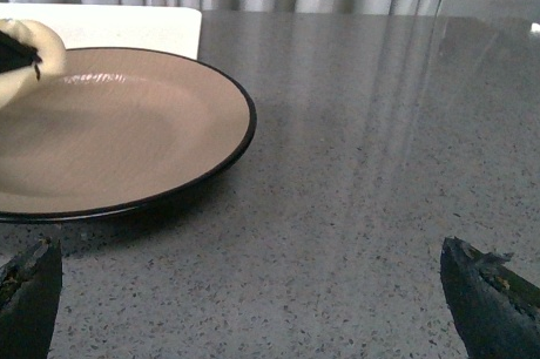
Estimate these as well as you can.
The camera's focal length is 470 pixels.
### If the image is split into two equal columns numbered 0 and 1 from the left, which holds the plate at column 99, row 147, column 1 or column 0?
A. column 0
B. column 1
A

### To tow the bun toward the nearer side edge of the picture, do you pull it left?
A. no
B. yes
B

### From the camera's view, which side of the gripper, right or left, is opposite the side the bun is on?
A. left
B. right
B

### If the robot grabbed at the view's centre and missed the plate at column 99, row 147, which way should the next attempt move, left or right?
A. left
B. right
A

